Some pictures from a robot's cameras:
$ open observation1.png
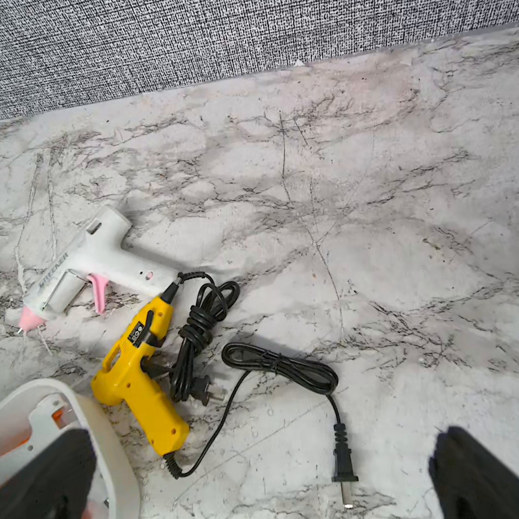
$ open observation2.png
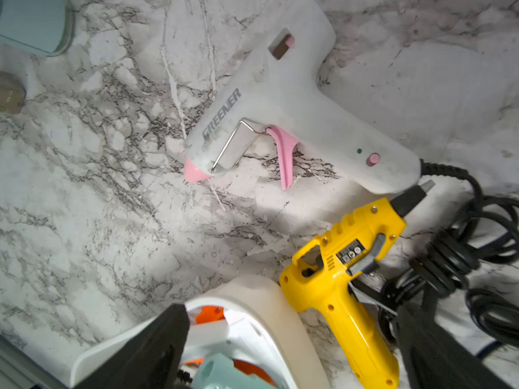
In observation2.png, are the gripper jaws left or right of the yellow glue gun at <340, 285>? Left
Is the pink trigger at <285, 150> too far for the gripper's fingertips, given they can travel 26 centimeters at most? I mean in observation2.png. No
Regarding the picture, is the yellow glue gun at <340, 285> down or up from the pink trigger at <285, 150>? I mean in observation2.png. Down
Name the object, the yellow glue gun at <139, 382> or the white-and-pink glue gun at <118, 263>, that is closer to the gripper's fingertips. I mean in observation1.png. The yellow glue gun
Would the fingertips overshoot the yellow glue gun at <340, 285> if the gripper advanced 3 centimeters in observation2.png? No
